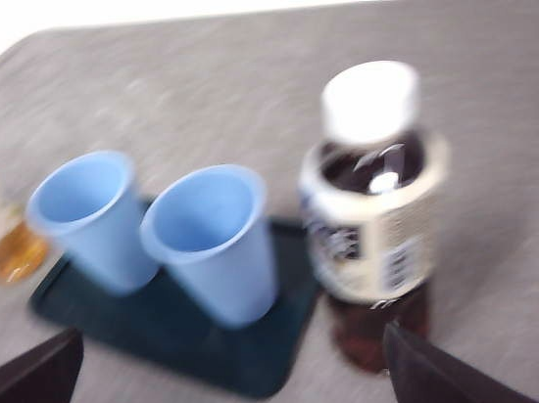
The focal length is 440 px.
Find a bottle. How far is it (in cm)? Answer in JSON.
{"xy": [369, 180], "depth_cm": 18.8}
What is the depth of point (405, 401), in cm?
10.9
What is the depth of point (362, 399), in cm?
29.8
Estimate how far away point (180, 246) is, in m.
0.339
